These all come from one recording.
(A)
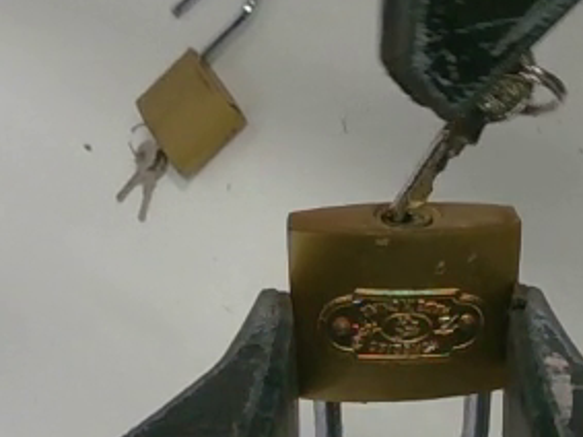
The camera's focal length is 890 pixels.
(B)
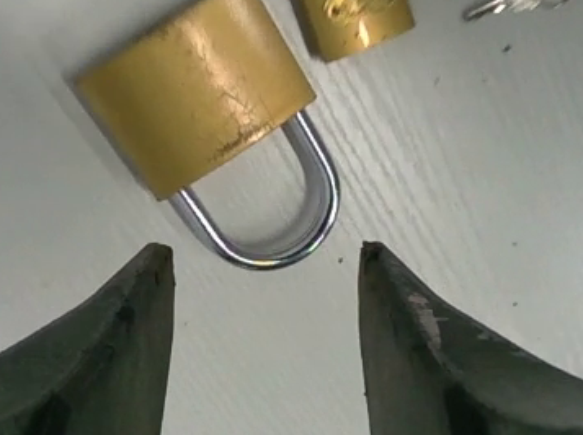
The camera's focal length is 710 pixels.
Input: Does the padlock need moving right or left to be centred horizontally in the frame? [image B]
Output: Right
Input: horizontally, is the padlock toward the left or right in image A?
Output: Right
